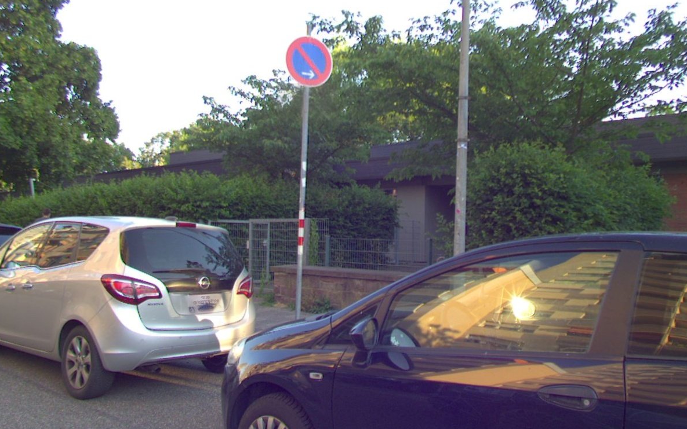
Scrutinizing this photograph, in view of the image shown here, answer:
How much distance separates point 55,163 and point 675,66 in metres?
20.2

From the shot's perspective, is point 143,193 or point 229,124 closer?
point 143,193

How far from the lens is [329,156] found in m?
16.4

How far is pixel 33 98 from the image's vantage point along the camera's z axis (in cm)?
2136

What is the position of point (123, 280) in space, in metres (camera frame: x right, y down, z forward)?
(-1.83, 0.53, 4.82)

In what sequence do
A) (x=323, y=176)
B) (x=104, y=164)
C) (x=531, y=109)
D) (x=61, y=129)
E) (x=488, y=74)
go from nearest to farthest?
(x=488, y=74), (x=531, y=109), (x=323, y=176), (x=61, y=129), (x=104, y=164)

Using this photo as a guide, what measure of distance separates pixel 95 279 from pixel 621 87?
10.1m

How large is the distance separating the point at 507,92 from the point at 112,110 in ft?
78.7

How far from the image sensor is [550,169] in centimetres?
782

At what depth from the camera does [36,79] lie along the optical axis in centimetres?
2513

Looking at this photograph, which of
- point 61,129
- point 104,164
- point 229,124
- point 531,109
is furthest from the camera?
point 104,164

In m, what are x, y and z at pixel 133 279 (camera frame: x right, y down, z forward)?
(-1.74, 0.53, 4.82)

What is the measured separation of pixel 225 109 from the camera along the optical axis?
16.7 m

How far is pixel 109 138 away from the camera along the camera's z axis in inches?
1094

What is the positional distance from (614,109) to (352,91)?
4.80m

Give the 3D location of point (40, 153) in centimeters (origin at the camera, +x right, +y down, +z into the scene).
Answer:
(-1205, -236, 2293)

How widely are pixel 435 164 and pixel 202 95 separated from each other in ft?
22.8

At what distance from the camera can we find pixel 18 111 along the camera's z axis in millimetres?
20368

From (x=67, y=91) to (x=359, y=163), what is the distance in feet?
42.4

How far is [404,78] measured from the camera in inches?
434

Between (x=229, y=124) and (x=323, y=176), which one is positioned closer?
(x=229, y=124)

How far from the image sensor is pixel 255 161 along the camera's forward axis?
15898 millimetres
